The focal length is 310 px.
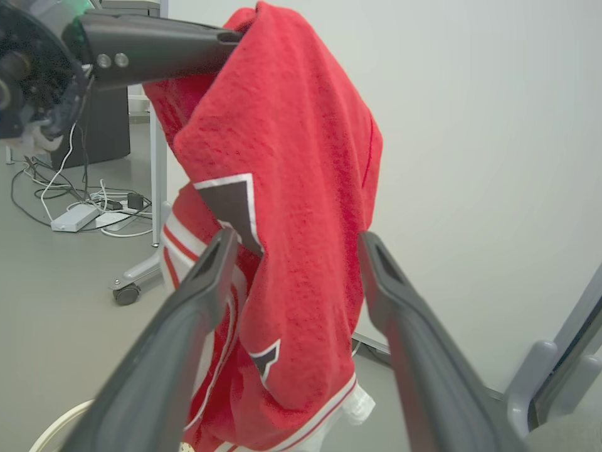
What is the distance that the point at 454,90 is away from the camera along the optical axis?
0.52 meters

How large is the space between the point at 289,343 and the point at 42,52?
5.58 inches

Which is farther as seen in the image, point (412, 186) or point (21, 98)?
point (412, 186)

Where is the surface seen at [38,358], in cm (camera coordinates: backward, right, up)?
(-63.7, -56.8, -28.7)

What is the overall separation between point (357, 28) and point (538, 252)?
20.56 inches

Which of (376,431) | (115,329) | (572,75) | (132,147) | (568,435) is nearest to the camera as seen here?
(568,435)

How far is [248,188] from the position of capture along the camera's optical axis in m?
0.12

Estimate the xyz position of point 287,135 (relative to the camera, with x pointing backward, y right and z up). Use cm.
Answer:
(-12.9, -0.6, 3.8)

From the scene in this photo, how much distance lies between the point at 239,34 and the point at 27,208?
152.0 centimetres

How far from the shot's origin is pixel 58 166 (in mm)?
1522

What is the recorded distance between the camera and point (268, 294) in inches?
4.91

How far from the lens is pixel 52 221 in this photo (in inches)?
43.53

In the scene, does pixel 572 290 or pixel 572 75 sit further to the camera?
pixel 572 290

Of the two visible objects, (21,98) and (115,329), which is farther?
(115,329)

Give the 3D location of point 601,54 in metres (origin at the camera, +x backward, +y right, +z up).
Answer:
(-0.426, 0.447, 0.255)

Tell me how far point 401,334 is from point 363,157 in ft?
0.38

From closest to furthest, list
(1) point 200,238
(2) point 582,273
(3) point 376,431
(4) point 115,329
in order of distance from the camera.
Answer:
1. (1) point 200,238
2. (2) point 582,273
3. (3) point 376,431
4. (4) point 115,329

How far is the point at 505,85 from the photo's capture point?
489mm

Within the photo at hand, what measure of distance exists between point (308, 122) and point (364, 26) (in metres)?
0.53

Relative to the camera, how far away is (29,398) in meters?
0.56

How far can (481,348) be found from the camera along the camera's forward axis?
2.118 ft

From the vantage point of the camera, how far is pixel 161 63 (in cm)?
11.8

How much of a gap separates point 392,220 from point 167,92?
22.00 inches
